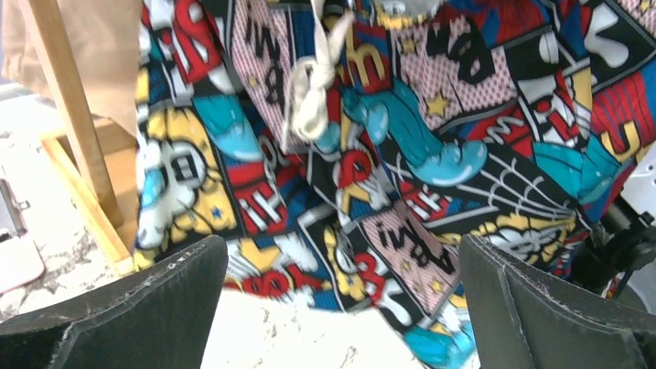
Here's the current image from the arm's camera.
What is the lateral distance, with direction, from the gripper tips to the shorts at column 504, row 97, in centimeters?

right: 12.0

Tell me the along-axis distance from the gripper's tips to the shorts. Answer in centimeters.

17.7

